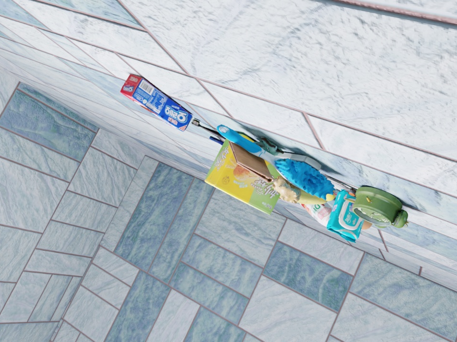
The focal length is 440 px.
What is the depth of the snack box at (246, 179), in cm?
120.5
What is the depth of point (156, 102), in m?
1.111
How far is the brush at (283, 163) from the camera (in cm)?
105.7
